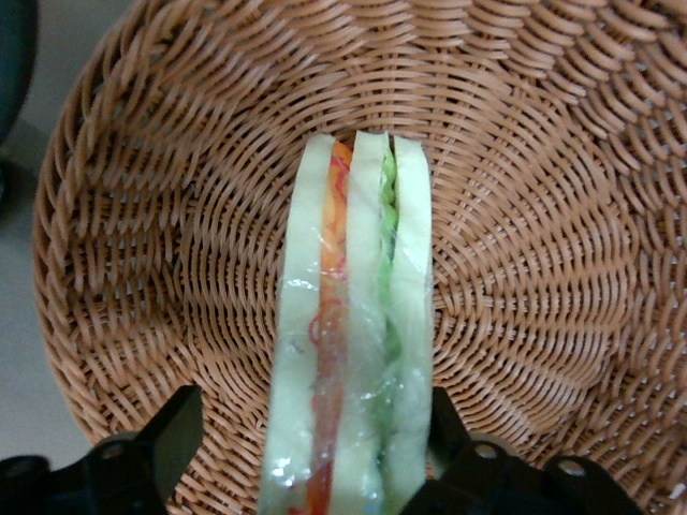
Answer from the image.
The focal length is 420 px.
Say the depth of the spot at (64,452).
25.3 cm
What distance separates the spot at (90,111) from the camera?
14.3 cm
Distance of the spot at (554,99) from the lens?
17.0 cm
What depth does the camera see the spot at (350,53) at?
17.1 cm
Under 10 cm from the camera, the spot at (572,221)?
No
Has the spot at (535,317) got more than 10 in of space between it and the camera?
No
